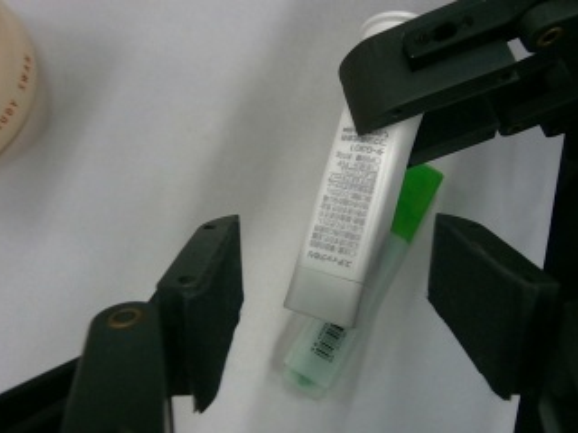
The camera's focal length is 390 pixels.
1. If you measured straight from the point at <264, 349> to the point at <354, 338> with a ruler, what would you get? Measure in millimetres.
About 42 millimetres.
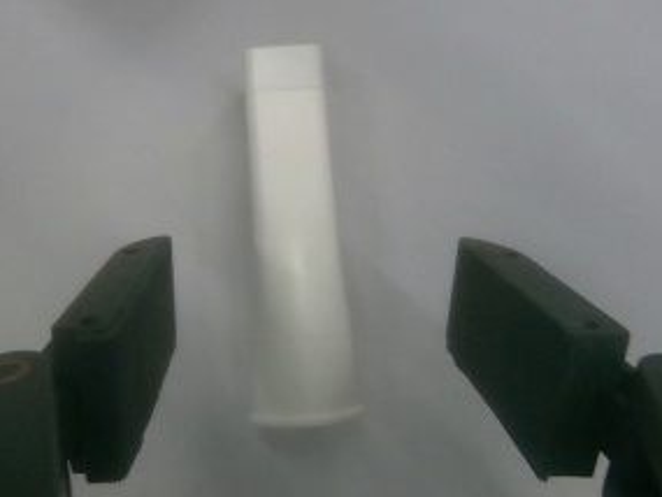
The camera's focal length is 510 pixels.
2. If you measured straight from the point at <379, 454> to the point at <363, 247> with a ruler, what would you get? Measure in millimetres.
About 54 millimetres.
